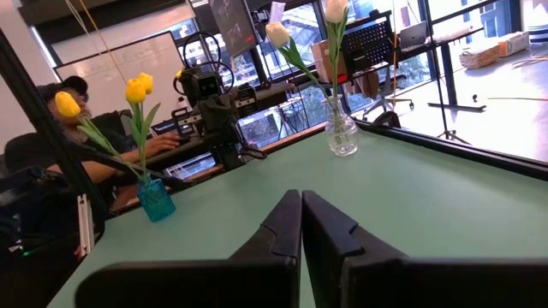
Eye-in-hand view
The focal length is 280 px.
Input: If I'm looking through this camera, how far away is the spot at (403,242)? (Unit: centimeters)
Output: Approx. 32.8 cm
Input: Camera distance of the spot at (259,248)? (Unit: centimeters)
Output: Approx. 6.2 cm
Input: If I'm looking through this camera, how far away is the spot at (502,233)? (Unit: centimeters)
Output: Approx. 29.3 cm
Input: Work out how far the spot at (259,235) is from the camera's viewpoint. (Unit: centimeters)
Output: Approx. 6.9 cm
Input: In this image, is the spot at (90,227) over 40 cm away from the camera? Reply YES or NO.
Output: YES
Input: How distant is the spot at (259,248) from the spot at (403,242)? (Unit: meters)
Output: Approx. 0.318 m
